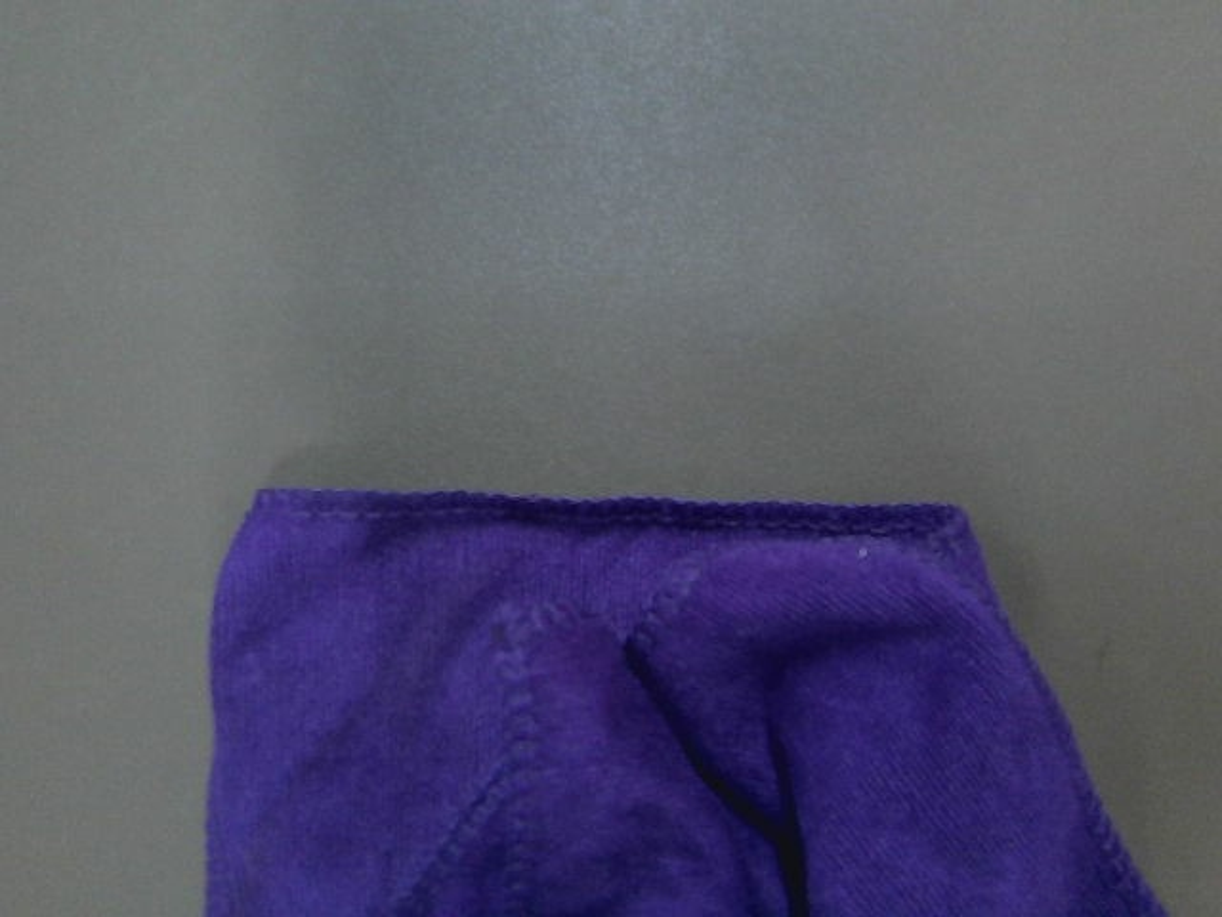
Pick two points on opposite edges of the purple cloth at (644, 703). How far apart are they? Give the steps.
Physical span ~ 14.9 cm
Edges: (214, 703), (1056, 703)
Span in pixels = 1056 - 214 = 842 px
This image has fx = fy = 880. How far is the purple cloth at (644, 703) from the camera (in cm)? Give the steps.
Distance = focal length * physical span / span in pixels = 880 * 14.9 / 842 = 15.6 cm
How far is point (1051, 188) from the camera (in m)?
0.178
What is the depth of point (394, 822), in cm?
15.6
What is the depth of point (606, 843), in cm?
14.2
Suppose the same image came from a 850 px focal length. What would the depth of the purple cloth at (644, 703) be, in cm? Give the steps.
Distance = focal length * physical span / span in pixels = 850 * 14.9 / 842 = 15.0 cm
